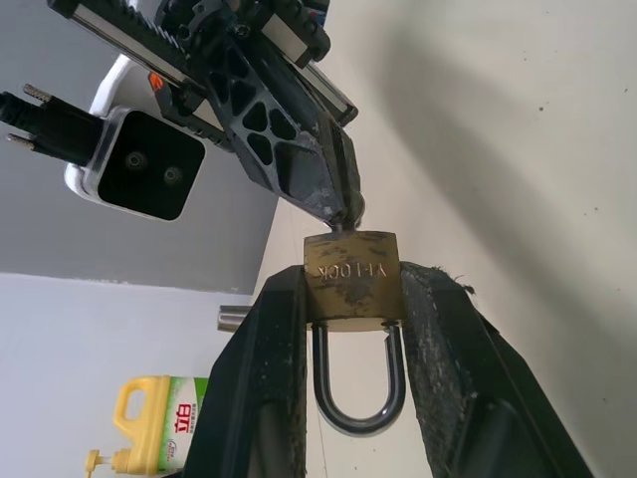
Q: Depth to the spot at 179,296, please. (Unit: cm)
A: 84.8 cm
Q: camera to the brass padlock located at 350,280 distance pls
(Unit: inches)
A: 3.7 in
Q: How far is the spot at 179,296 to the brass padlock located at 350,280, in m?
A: 0.822 m
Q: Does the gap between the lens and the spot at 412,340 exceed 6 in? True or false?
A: false
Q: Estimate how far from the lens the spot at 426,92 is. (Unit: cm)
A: 23.1 cm
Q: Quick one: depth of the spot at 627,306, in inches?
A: 4.3 in
